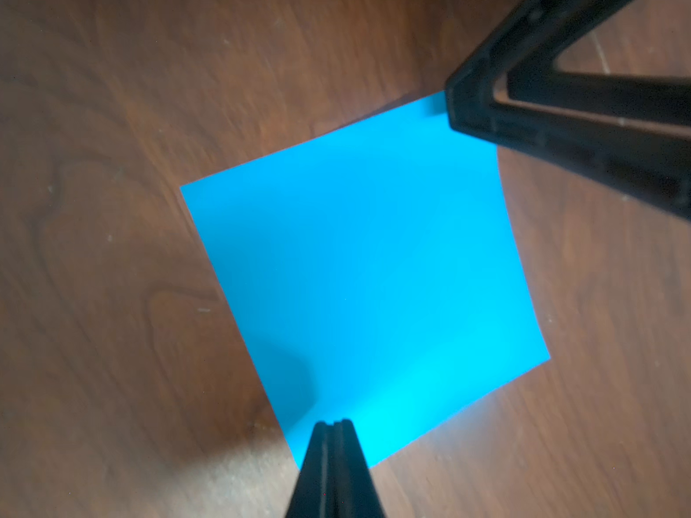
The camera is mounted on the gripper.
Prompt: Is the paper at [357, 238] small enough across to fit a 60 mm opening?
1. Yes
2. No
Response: 2.

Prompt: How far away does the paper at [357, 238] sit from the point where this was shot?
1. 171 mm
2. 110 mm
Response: 2.

